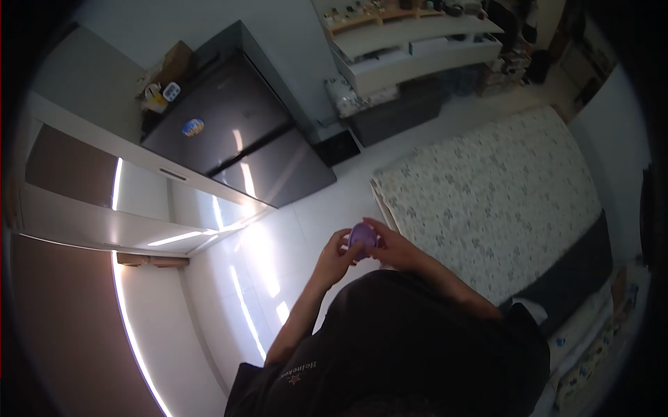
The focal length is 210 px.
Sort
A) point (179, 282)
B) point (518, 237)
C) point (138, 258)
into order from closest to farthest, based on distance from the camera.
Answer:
point (518, 237) < point (138, 258) < point (179, 282)

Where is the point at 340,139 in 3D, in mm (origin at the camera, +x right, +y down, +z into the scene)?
(76, -609, 1574)

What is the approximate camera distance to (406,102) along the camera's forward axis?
1.310 m

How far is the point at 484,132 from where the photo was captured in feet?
2.768

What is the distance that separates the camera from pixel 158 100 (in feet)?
1.576

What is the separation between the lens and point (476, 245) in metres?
0.780

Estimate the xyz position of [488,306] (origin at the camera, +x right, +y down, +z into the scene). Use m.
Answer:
(0.335, 0.189, 0.334)

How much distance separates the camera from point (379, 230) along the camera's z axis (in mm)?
463

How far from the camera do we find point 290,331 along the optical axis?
1.312ft

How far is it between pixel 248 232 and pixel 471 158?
166.7 centimetres

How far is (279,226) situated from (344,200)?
53.7 cm

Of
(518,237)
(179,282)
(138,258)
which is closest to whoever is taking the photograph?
(518,237)

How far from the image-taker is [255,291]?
5.282 ft

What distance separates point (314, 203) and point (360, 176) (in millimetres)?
410

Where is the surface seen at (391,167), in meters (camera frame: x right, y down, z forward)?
(0.284, -0.240, 0.961)

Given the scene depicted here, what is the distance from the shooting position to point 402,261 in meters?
0.396

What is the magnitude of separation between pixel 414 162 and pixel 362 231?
2.079 feet

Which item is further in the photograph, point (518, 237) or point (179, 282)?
point (179, 282)

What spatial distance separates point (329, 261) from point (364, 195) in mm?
1186

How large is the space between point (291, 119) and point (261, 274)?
48.77 inches

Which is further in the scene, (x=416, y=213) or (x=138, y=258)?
(x=138, y=258)

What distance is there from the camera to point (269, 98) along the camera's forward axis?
2.339 ft
